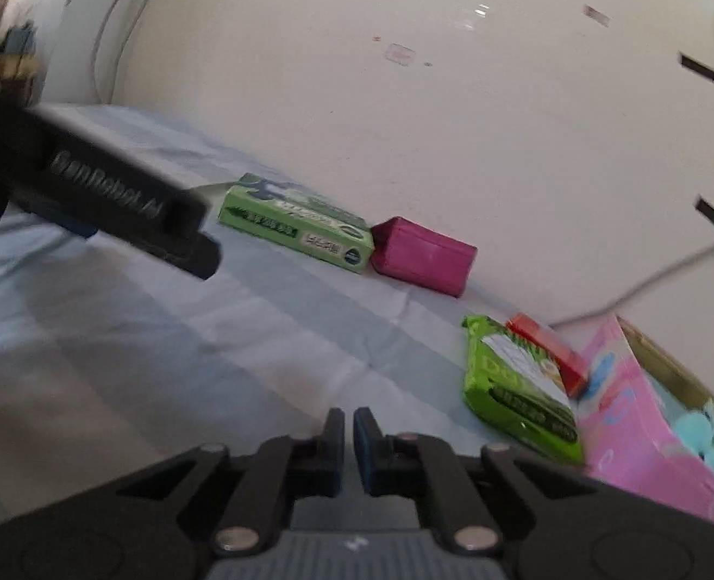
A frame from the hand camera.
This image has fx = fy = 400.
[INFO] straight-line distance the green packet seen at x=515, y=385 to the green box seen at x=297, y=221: 19.2 cm
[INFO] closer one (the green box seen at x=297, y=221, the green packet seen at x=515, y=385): the green packet
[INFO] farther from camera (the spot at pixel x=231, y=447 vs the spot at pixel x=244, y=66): the spot at pixel x=244, y=66
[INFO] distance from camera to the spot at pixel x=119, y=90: 59.9 cm
